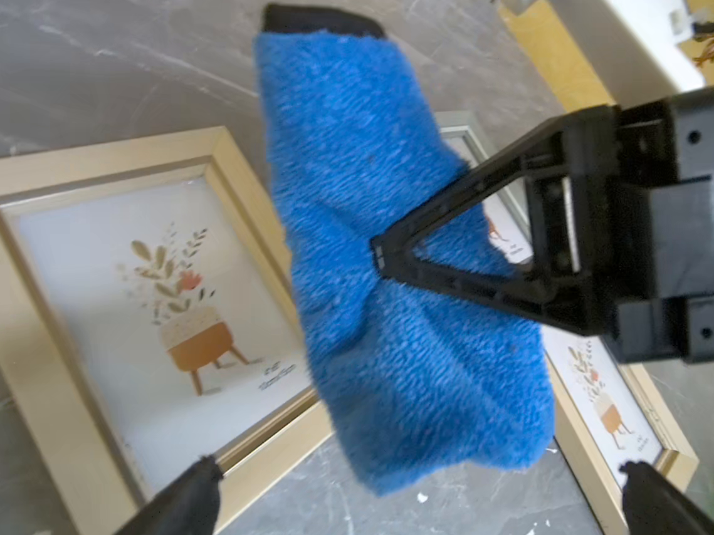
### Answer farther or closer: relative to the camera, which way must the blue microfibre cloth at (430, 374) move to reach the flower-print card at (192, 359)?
Farther

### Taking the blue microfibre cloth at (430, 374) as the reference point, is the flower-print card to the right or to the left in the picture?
Left

